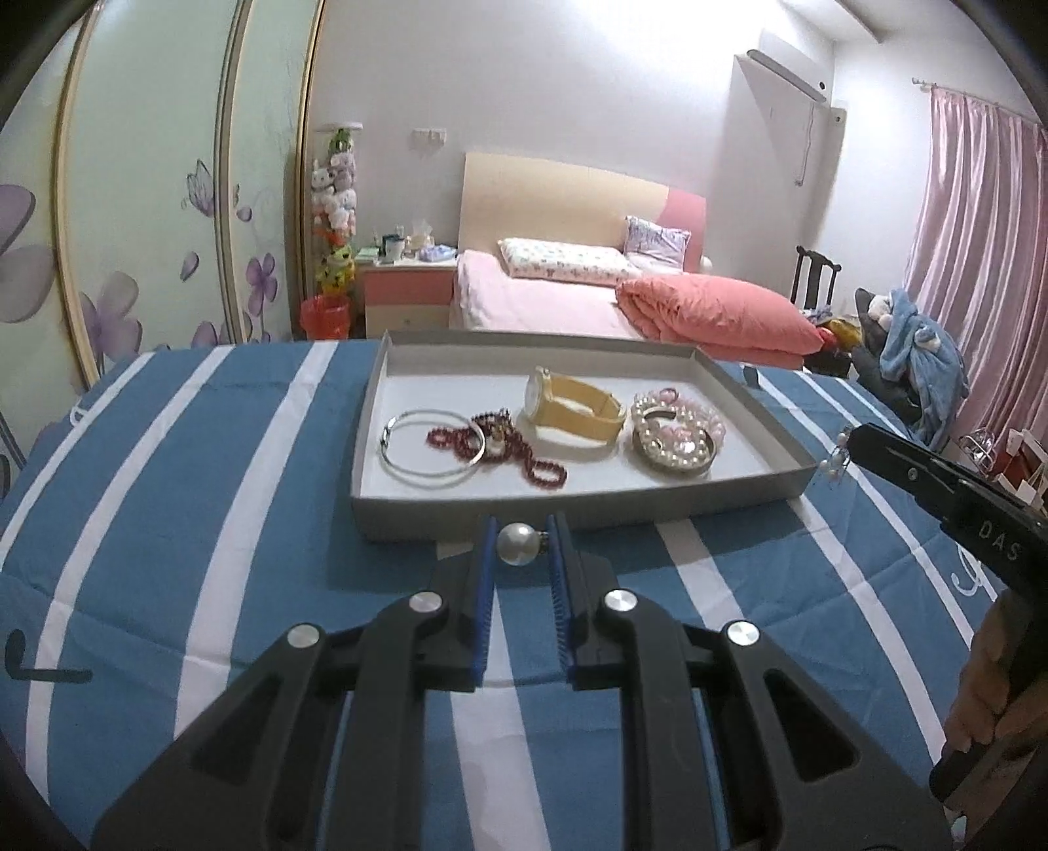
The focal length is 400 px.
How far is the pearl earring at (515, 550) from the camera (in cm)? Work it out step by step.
True size ≈ 1.4 cm
Edges: (509, 565), (528, 524)
Apparent size = √((528 - 509)² + (565 - 524)²) = 45 px
Depth = focal length · true size / apparent size = 400 · 1.4 / 45 = 12.4 cm
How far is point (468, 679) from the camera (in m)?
0.061
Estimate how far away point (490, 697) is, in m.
0.142
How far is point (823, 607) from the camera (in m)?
0.185
